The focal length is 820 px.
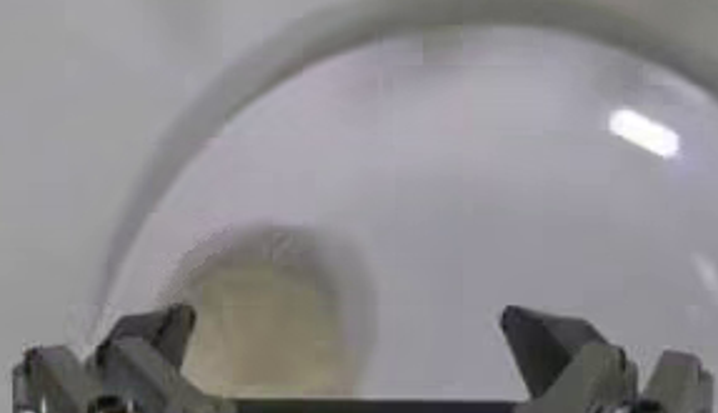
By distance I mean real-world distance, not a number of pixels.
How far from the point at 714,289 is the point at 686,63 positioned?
0.097 m

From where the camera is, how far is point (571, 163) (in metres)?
0.351

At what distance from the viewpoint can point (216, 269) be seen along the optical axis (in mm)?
333

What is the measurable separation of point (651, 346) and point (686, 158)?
0.080 metres

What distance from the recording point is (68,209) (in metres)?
0.342

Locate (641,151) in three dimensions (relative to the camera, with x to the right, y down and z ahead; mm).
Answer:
(117, -24, 348)

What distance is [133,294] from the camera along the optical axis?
0.322 m

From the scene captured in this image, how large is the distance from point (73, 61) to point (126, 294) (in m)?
0.103

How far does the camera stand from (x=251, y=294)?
0.338m

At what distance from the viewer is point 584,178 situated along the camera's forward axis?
35.3cm

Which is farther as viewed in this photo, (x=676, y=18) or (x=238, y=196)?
(x=676, y=18)

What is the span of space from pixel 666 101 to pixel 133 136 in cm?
22.2

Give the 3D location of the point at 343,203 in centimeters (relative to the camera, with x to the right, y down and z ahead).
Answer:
(-0.7, -0.2, 34.2)

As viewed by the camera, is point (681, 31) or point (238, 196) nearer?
point (238, 196)

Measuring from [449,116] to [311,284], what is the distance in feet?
0.294

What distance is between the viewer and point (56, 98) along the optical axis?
341mm

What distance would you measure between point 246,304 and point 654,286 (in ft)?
0.563

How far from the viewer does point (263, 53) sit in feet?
1.141

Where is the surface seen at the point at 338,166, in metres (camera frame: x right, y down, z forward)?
(-0.009, -0.017, 0.337)

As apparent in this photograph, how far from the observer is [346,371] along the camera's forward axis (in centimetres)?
34.7
